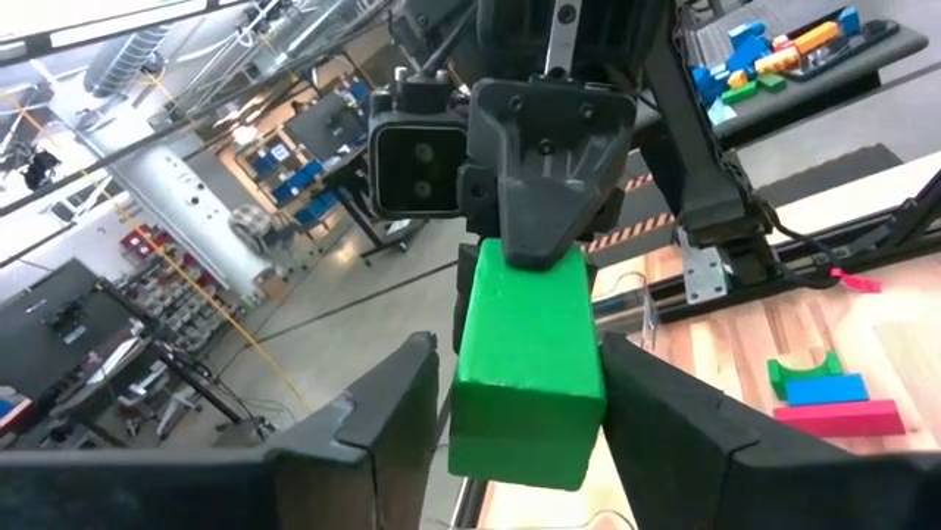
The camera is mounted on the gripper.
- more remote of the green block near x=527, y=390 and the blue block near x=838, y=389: The blue block
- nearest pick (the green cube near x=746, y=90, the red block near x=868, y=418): The red block
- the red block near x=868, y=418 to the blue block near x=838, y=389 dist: 3.1 cm
